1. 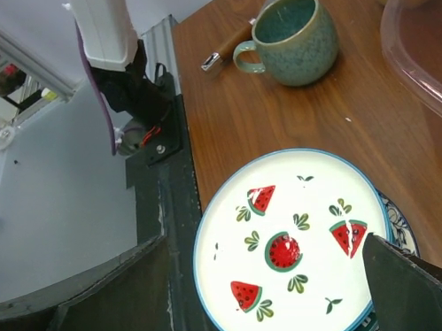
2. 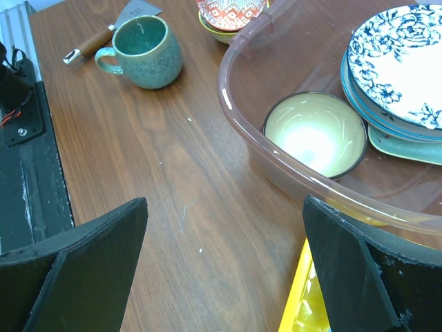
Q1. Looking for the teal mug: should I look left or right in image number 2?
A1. Left.

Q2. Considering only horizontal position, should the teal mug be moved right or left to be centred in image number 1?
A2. Left.

